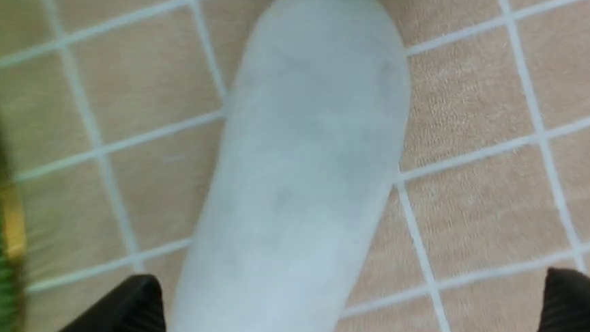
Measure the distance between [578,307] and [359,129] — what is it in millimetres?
65

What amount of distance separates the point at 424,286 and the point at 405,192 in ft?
0.104

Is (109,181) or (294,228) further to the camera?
(109,181)

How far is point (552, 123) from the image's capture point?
190 mm

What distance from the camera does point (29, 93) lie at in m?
0.211

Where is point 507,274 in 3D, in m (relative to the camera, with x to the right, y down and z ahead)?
(0.069, 0.035, 0.197)

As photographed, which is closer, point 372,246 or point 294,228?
point 294,228

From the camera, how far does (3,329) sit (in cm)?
21.0

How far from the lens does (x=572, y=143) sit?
0.190m

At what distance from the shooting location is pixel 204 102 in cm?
20.3

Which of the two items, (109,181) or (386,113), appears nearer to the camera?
(386,113)

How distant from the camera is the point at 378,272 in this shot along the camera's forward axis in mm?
202

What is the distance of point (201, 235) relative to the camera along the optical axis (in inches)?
6.77

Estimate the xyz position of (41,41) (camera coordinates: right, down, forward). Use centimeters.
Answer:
(-8.3, -4.1, 20.8)

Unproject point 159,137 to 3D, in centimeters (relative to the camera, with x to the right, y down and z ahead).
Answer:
(-4.4, -0.9, 20.6)

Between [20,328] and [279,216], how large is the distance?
0.118 metres

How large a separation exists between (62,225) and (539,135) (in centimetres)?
15.9

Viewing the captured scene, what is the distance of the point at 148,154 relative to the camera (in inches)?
8.16

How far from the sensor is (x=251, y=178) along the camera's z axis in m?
0.155

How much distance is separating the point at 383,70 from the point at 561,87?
74 millimetres

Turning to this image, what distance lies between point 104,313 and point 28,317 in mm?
135
